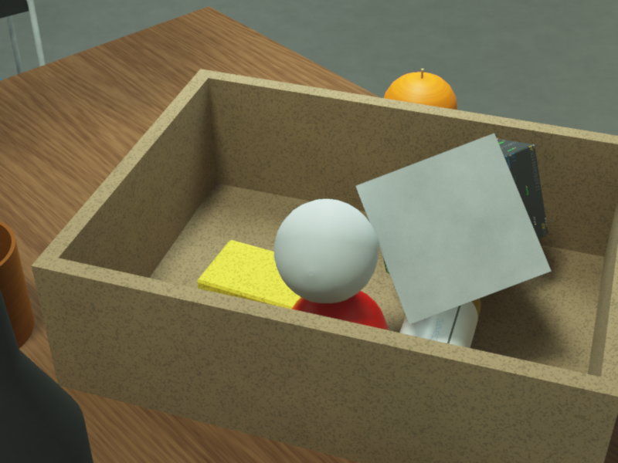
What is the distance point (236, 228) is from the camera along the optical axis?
0.914 meters

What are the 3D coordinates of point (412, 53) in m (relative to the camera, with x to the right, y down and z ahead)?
(0.264, -0.452, 2.506)

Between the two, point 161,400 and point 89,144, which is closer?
point 161,400

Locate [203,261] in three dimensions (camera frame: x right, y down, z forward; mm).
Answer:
(-94, 26, 876)

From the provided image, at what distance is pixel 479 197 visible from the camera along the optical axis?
708 mm

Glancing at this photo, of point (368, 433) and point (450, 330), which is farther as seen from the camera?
point (450, 330)

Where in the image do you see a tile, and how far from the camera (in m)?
[453, 228], 0.706 m

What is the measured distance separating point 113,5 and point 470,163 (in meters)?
2.205

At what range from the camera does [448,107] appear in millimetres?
993

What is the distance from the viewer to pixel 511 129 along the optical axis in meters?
0.834

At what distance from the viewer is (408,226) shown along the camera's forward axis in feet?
2.326

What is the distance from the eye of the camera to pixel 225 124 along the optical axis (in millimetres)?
925

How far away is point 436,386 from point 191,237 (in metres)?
0.343

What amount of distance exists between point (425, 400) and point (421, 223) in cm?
13.3

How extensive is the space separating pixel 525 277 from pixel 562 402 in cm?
11.7

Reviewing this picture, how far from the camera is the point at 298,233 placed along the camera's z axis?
0.675 m

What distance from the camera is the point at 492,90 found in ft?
7.728

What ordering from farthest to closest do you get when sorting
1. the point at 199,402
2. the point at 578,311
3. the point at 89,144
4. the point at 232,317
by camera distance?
the point at 89,144
the point at 578,311
the point at 199,402
the point at 232,317
